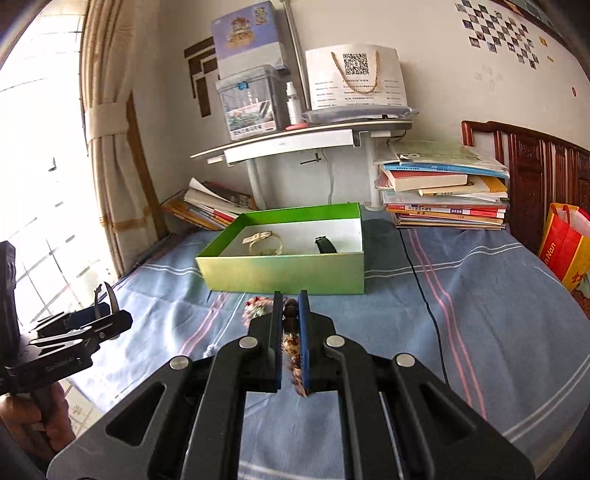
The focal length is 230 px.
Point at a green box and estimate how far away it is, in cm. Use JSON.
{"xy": [228, 267], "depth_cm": 35.7}
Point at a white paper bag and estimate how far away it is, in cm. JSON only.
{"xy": [363, 65], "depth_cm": 39.7}
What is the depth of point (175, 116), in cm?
66.0
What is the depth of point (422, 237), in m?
0.410
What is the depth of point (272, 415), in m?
0.180
